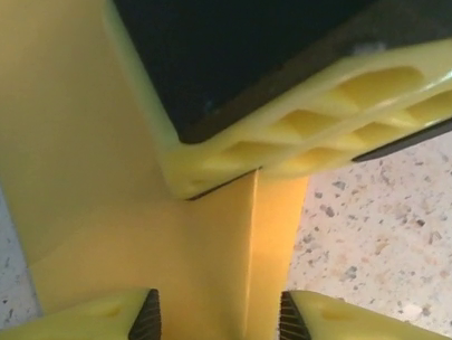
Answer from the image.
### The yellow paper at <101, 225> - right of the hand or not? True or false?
false

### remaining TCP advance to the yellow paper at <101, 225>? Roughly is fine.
~3 cm

